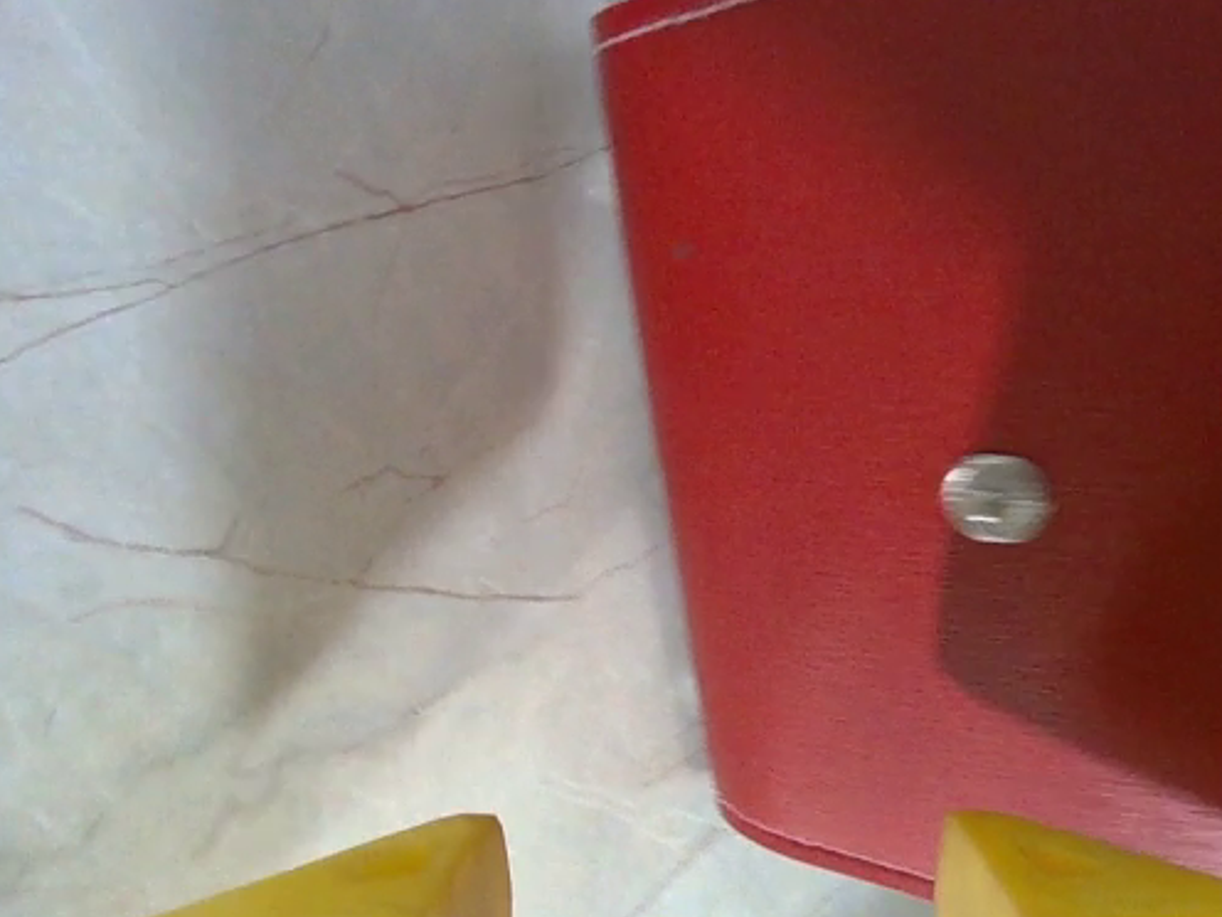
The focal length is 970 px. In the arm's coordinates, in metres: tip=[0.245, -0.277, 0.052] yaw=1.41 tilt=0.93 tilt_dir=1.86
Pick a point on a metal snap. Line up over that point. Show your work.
Metal snap: pixel (996, 499)
Where the gripper would land: (485, 774)
Gap right in the image ≈ 0.012 m
Gap up in the image ≈ 0.036 m
Image right, in the arm's axes = (cos(yaw), sin(yaw)) = (cos(1.41), sin(1.41)) = (0.160, 0.987)
Image up, in the arm's axes = (-sin(yaw), cos(yaw)) = (-0.987, 0.160)
Move = gap right × image right + gap up × image up = 0.012 × (0.160, 0.987) + 0.036 × (-0.987, 0.160) = (-0.034, 0.018) m
Target = tip + move = (0.245, -0.277) + (-0.034, 0.018) = (0.211, -0.259) m
Length of the move = √((-0.034)² + 0.018²) = 0.038 m
Lined up to begin with (within 0.02 m)? 0.038 ≥ 0.02, so no
